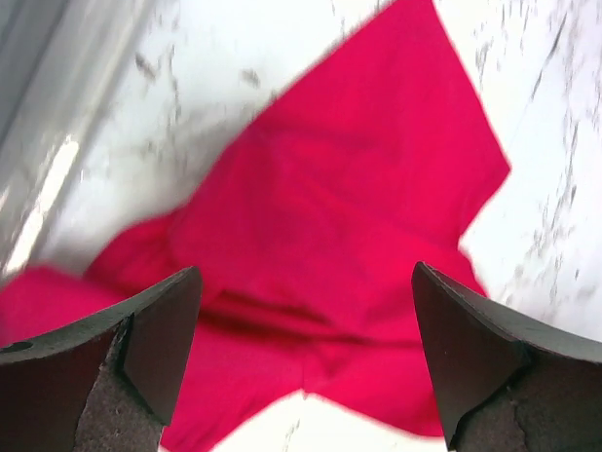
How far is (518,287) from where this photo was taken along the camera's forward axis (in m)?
0.380

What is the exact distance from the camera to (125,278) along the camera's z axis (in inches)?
8.75

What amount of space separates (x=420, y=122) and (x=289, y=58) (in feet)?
0.376

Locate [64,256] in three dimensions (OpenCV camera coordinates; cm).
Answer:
(-13.9, 1.8, 22.5)

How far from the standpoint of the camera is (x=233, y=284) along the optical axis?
0.231 meters

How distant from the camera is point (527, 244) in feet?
1.231

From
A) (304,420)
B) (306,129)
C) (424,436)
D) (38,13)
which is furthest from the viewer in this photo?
(424,436)

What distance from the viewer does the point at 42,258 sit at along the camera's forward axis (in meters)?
0.221

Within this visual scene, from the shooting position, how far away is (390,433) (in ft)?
1.128

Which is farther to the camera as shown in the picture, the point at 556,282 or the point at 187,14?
the point at 556,282

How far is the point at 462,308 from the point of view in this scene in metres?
0.099

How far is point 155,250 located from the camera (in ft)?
0.752

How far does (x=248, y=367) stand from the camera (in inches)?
10.49

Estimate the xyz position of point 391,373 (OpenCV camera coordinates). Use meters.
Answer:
(0.074, 0.122, 0.311)

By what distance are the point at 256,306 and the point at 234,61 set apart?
0.527 ft

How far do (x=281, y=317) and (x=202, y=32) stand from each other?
0.628ft

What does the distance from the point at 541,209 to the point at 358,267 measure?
22.4 cm

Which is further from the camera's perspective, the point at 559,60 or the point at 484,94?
the point at 559,60

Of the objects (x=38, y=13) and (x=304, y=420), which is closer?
(x=38, y=13)

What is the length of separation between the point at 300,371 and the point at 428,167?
18.8cm

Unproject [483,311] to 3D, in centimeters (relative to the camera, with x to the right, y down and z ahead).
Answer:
(4.6, 2.2, 9.5)

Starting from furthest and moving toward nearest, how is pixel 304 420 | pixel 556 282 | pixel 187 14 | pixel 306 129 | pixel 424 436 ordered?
pixel 556 282 > pixel 424 436 > pixel 304 420 > pixel 306 129 > pixel 187 14
